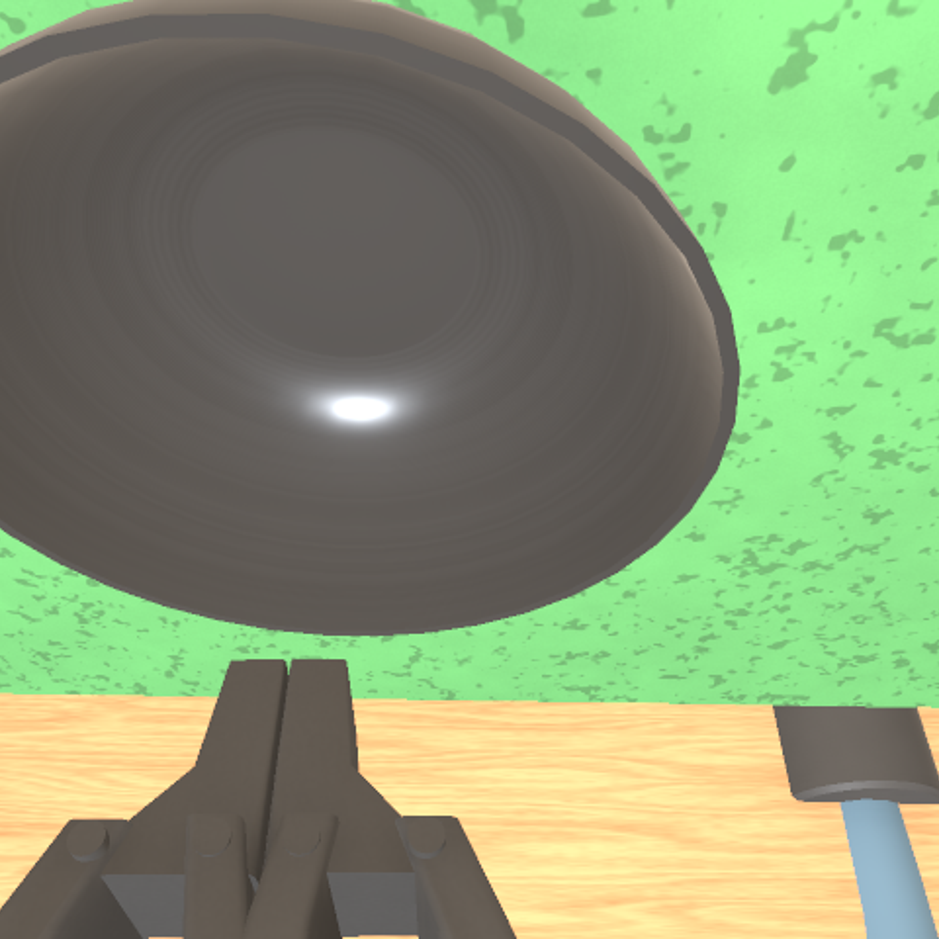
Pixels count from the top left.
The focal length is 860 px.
Distance, please: fingertips to the bowl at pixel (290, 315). Answer in mm. -> ~123 millimetres
How far left or right should I steer the arm to line up with the spot at pixel (227, 220), in mm? -> 27 millimetres to the left
What forward distance along the approach axis separates the fingertips from the spot at pixel (382, 781), in mm? -> ~163 millimetres
I want to know how far the spot at pixel (227, 220) is from the camera. Answer in mm. -> ~205 millimetres
